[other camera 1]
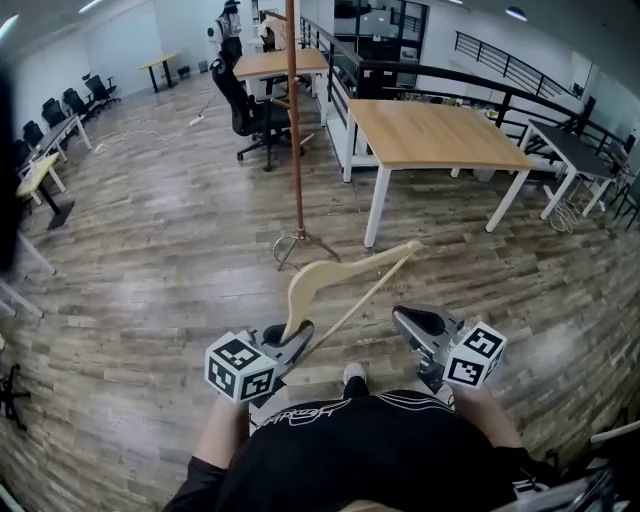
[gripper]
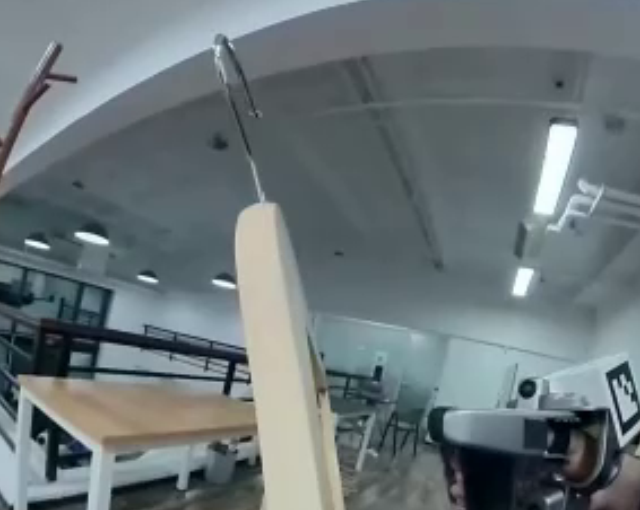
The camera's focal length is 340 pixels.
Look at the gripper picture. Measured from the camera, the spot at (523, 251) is 347cm away.
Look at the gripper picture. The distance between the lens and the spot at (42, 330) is 136cm.
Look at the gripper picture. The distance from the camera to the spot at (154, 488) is 170cm.
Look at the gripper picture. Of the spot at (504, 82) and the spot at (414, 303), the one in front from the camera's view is the spot at (504, 82).
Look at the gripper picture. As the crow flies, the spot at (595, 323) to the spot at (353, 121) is 481cm.
